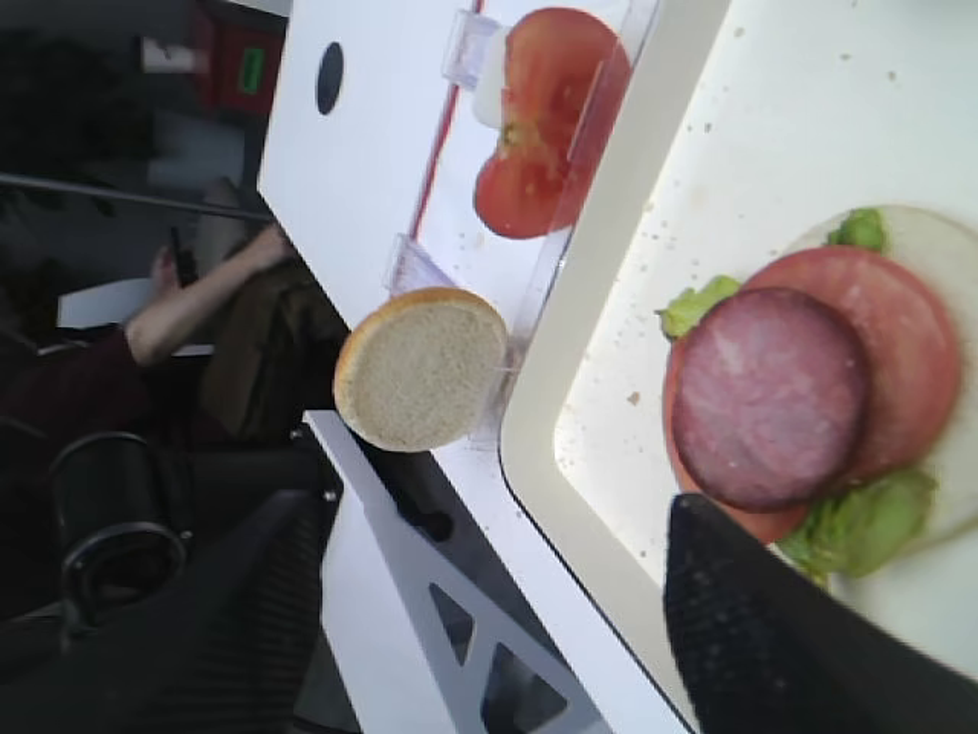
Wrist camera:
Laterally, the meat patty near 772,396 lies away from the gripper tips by 2.9 inches right.
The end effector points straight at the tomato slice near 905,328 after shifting 4.1 inches right and 0.4 inches up.
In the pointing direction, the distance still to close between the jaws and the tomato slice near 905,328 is 3.0 inches.
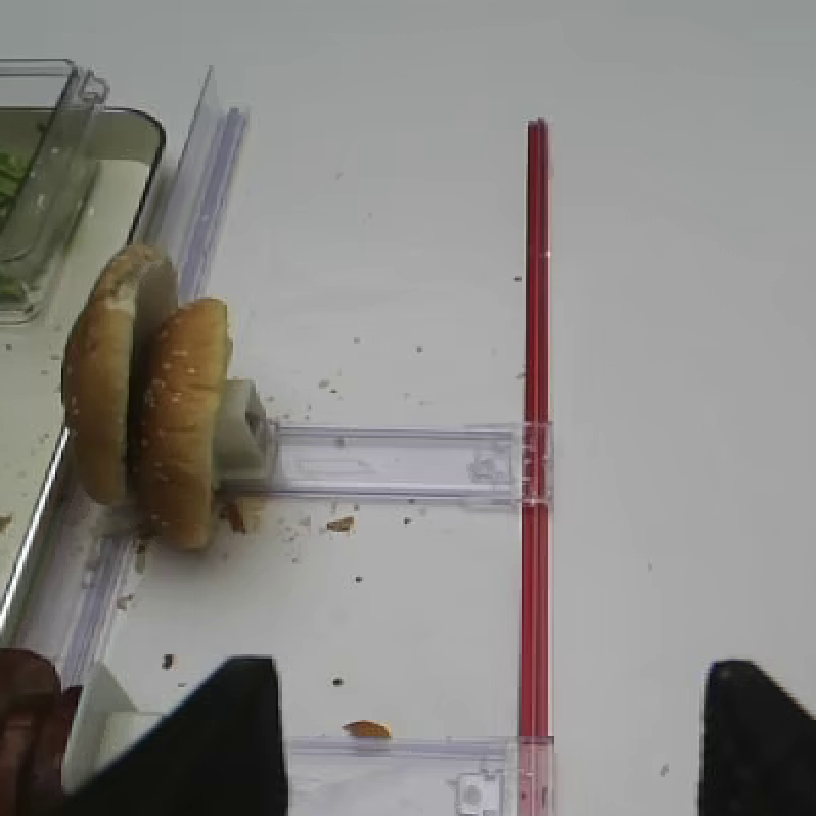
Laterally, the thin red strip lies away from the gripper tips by 0.7 inches right.
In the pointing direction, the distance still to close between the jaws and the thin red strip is 10.1 inches.
